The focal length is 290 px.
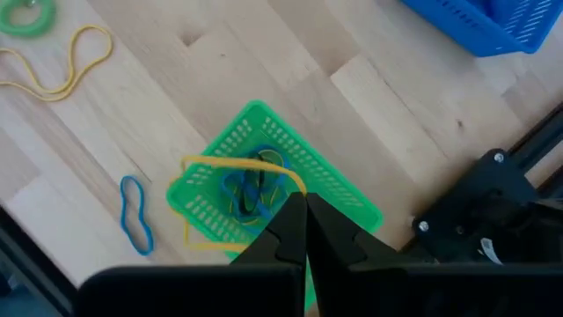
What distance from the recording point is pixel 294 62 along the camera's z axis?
0.29m

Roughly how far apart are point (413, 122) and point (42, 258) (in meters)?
0.39

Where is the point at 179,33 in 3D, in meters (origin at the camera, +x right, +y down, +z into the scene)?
(-0.099, -0.123, 0.282)

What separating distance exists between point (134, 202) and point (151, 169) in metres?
0.04

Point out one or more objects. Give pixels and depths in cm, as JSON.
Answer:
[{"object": "green basket", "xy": [343, 198], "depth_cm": 28.1}]

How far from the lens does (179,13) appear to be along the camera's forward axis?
28.3 cm

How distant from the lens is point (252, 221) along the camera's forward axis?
0.905 ft

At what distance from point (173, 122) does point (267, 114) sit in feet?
0.34

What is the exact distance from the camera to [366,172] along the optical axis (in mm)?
294

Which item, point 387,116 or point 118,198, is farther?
point 387,116

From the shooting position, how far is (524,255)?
22.0 centimetres

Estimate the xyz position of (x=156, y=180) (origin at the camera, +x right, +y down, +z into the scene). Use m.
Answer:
(-0.121, 0.022, 0.278)

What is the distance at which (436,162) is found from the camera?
0.985 ft

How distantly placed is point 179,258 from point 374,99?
254 millimetres

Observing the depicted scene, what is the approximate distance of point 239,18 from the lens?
287 millimetres

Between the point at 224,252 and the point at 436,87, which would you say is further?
the point at 436,87

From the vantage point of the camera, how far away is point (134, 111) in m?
0.28

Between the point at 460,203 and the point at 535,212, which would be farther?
the point at 460,203
